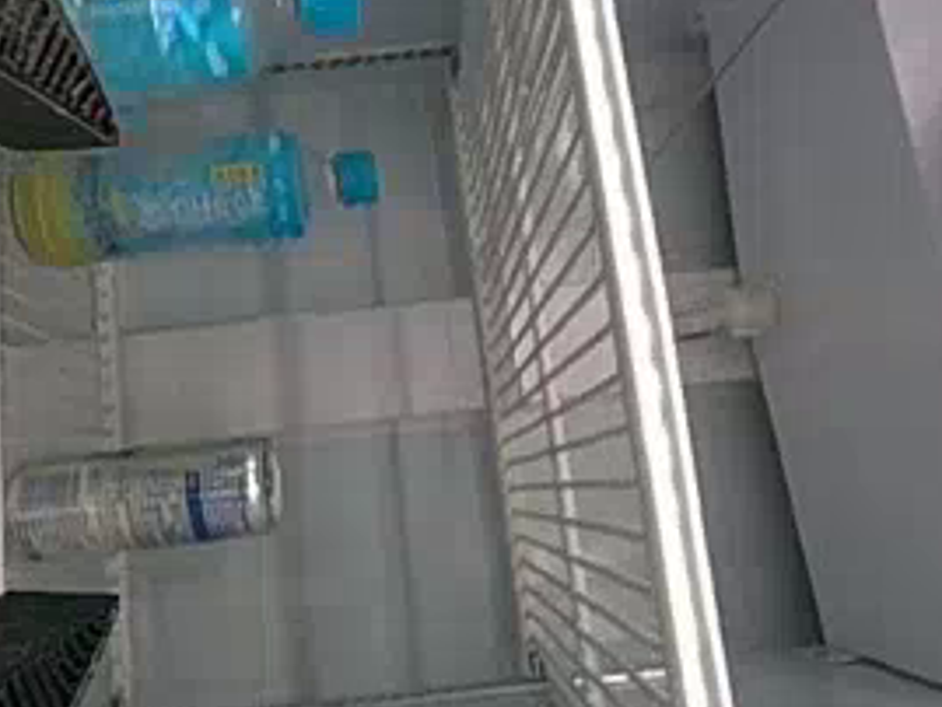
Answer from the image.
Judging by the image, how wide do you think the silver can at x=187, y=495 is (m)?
0.049 m
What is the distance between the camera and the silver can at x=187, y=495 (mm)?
376 mm
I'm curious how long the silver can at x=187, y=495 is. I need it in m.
0.135 m
